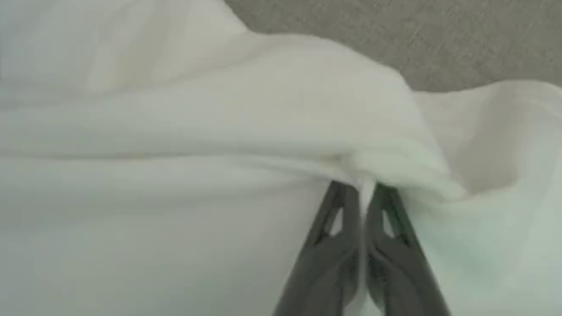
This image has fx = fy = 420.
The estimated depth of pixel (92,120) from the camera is 12.5cm.
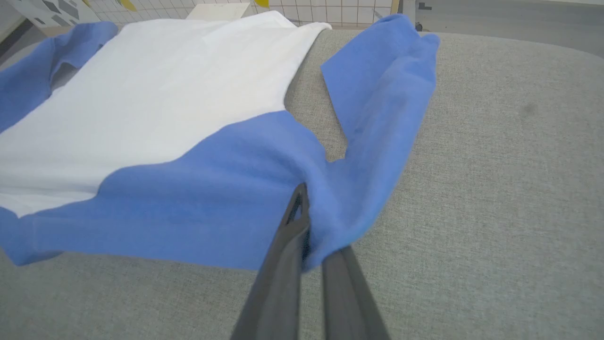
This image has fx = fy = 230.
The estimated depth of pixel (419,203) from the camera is 18.3cm.
